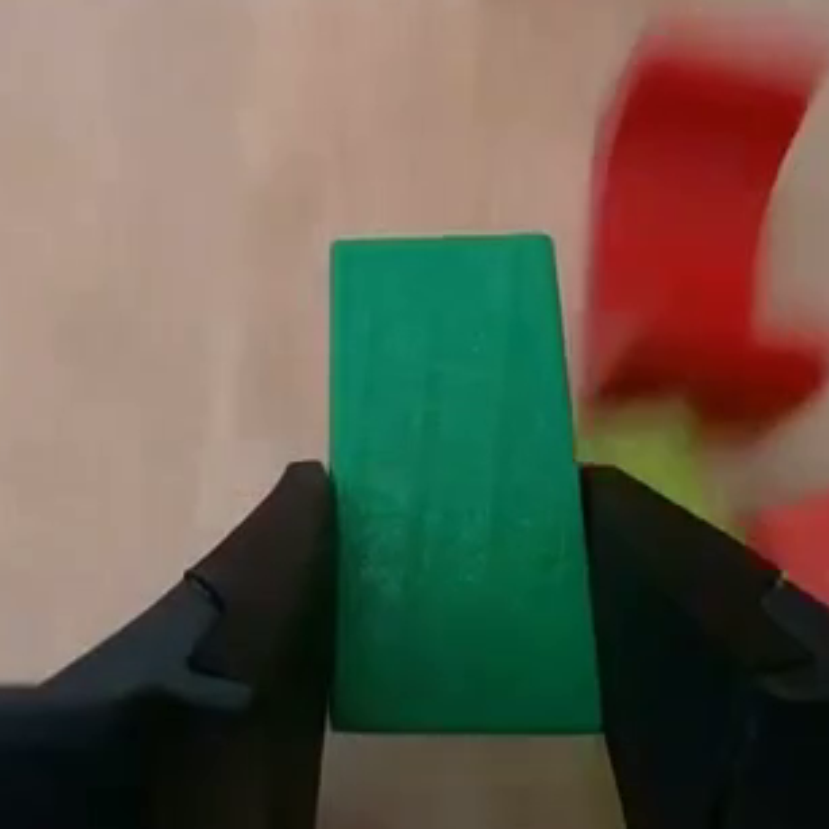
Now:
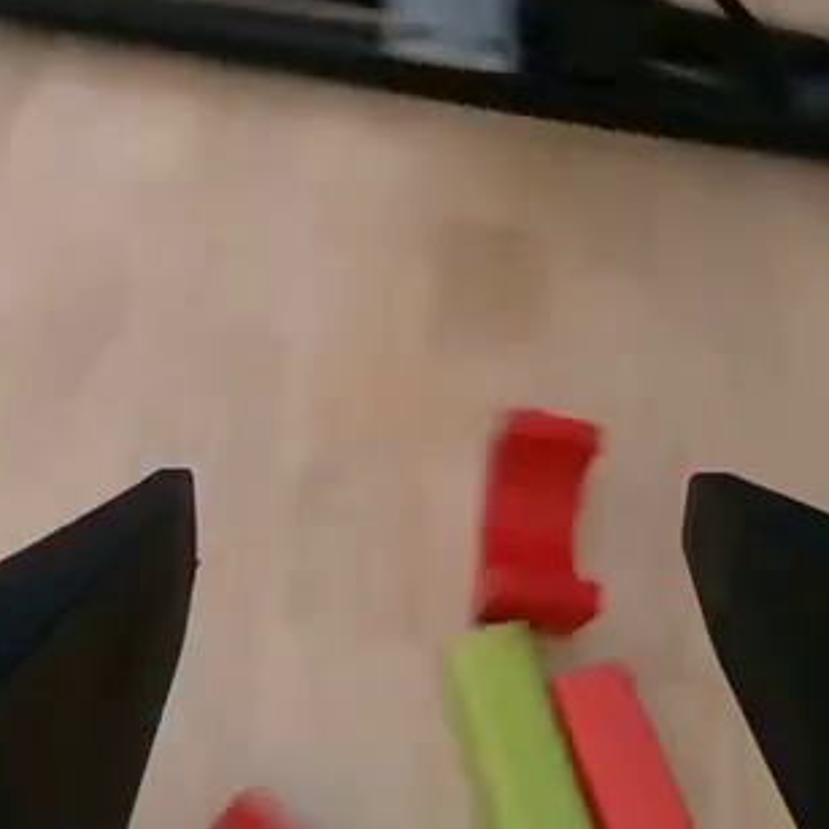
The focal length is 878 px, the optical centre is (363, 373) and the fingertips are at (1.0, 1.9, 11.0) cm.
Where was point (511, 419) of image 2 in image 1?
[659, 36]
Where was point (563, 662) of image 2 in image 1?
[757, 475]
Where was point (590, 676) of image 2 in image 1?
[817, 507]
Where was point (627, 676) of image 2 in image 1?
out of view
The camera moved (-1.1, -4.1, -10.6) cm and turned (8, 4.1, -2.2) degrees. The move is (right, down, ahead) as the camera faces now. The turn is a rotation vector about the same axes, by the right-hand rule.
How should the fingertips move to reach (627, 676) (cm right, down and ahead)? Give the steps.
In image 1: out of view, so can't triangulate
Depth ≈ 24.9 cm
Right of the camera = (x − centre x) × depth / focal length = (627 − 363) × 24.9 / 878 = 7.5 cm
Down from the camera = (y − centre y) × depth / focal length = (676 − 373) × 24.9 / 878 = 8.6 cm
Offset = (right, down, depth) − fingertips = (7.5, 8.6, 24.9) − (1.0, 1.9, 11.0) = (6.5, 6.7, 13.9) cm
Between the fingers? no
